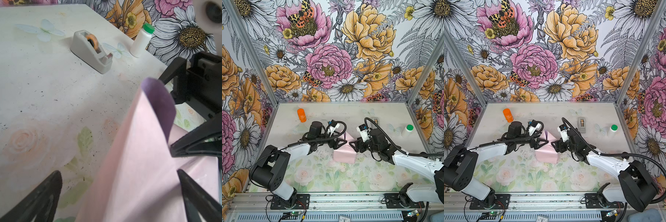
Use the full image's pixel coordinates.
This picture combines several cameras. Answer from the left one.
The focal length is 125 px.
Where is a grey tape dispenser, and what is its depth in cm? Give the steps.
Position in the image: (92, 52)
Opposite edges: (84, 61), (98, 42)
Size in pixels = sqrt((98 - 84)^2 + (61 - 42)^2) = 24 px
True size: about 6.2 cm
Depth = focal length * true size / size in pixels = 125 * 6.2 / 24 = 32.3 cm
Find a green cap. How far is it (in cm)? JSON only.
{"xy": [148, 28], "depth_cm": 42.9}
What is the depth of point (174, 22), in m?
0.55
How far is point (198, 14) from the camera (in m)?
0.11
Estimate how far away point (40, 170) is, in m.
0.18
